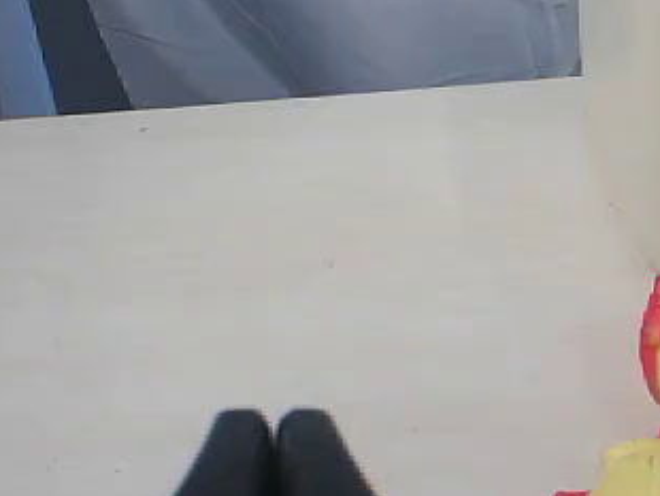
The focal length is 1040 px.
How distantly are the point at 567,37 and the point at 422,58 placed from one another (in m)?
0.116

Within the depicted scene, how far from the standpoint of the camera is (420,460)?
395 millimetres

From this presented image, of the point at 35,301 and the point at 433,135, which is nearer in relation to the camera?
the point at 35,301

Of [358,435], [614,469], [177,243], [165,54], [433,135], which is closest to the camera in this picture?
[614,469]

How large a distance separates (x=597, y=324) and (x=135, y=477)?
0.204 metres

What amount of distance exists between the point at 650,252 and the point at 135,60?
0.656 metres

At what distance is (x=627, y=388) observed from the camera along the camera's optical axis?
42.0 centimetres

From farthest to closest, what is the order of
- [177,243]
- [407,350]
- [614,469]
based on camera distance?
[177,243] > [407,350] > [614,469]

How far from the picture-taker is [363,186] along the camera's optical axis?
0.583m

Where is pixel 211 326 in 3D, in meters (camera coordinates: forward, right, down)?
(0.481, -0.054, 0.036)

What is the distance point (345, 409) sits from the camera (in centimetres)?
42.3

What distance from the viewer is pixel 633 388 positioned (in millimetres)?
420

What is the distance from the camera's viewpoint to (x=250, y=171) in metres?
0.612

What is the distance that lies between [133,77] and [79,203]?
453 mm

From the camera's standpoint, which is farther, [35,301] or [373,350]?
[35,301]

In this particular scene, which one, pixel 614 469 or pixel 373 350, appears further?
pixel 373 350

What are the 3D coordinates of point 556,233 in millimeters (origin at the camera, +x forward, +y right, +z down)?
(521, 110, -8)

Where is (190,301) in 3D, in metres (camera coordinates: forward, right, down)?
(0.500, -0.067, 0.026)

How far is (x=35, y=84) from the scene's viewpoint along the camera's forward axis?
1.058m

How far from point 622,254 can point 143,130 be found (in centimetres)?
32.3

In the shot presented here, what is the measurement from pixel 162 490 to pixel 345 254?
0.172m

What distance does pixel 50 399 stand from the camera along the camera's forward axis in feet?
1.465

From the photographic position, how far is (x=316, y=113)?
2.216 feet
